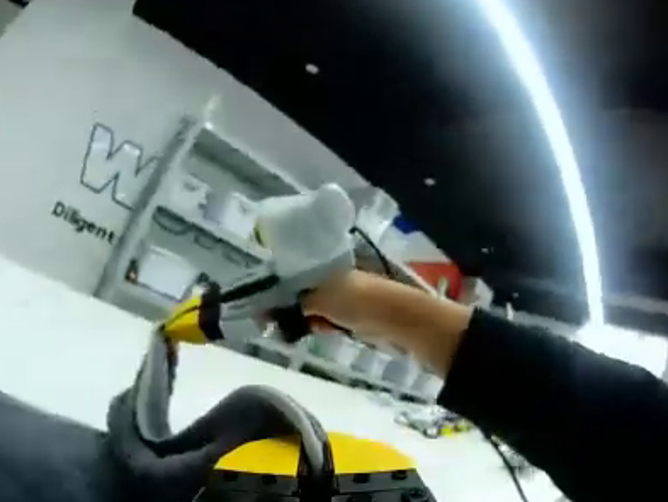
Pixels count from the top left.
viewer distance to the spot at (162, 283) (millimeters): 2217
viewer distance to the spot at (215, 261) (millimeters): 2848
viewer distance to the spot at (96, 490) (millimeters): 178
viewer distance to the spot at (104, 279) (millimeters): 2204
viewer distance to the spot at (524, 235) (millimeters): 3779
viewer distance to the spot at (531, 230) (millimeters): 3637
